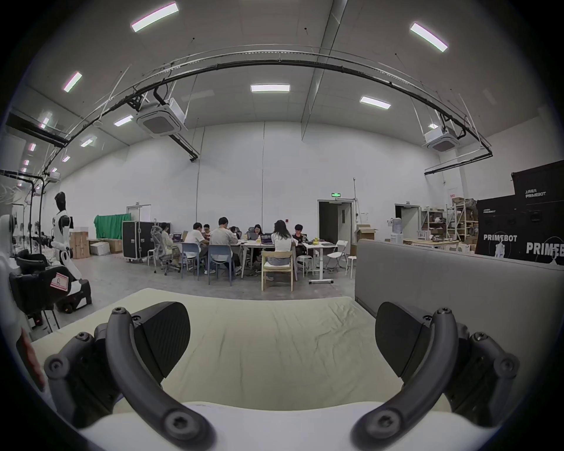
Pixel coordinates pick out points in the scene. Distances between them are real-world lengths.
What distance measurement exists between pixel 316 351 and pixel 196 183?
6.81 meters

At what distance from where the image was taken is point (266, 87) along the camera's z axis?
4105 millimetres

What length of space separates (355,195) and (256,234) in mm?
4332

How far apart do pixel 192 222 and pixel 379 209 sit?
25.269ft

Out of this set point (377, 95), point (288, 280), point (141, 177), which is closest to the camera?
point (288, 280)

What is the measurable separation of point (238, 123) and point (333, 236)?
642.1 centimetres

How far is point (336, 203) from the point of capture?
703.8 cm

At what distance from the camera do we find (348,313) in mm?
1033

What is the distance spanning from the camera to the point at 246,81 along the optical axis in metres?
3.81

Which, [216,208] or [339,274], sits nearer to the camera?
[339,274]

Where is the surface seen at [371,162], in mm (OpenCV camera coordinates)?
(3975, -2792, 6379)

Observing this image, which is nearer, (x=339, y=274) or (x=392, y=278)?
(x=392, y=278)

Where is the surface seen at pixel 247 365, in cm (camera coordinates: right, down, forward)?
(-15.4, 62.6, 56.9)

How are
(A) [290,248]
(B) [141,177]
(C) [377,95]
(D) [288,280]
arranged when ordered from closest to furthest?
(A) [290,248] → (D) [288,280] → (C) [377,95] → (B) [141,177]

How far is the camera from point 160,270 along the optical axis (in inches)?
140.80

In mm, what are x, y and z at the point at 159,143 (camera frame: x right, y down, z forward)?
(-5808, -3919, 5874)

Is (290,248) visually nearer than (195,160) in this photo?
Yes

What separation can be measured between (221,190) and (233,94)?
11.742 feet

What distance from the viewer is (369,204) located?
6347 millimetres

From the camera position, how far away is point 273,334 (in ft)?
2.72

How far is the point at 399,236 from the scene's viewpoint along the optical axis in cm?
389.4

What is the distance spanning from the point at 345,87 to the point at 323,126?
2359 mm

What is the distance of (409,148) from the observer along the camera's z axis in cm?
650.5
